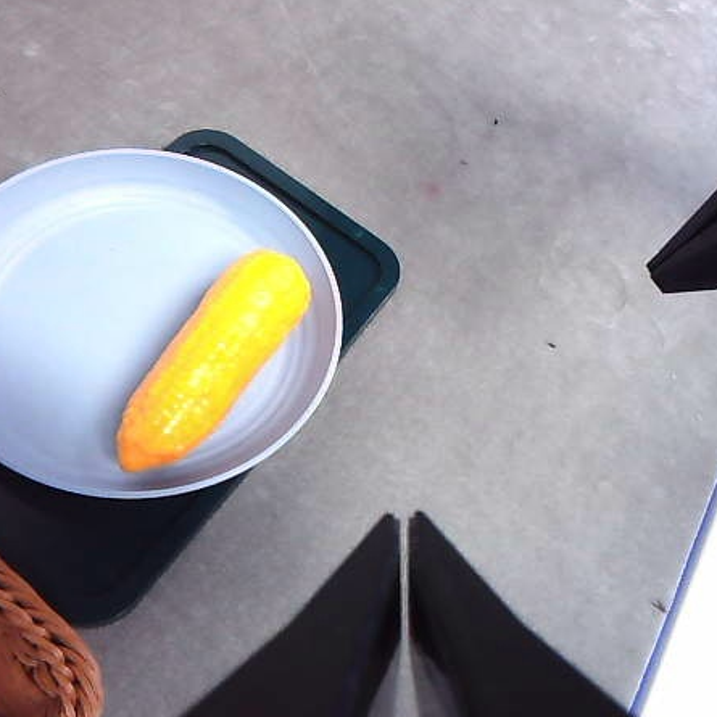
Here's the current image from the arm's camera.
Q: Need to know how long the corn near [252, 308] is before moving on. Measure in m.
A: Best guess, 0.138 meters.
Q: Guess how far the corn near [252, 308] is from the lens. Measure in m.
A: 0.377 meters.
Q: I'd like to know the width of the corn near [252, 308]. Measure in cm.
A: Somewhere near 4.4 centimeters.
